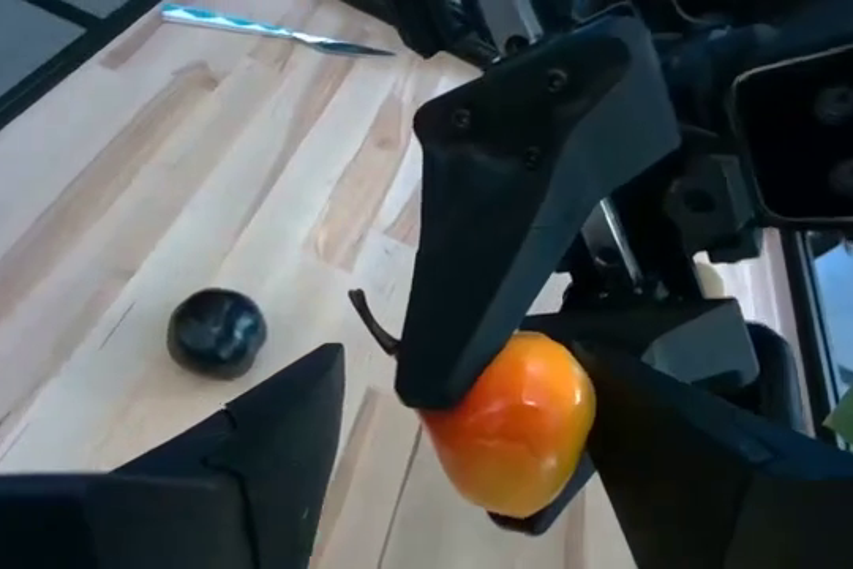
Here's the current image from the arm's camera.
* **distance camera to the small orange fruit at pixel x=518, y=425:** 3.3 inches.
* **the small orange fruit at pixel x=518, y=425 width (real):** 1.2 inches.
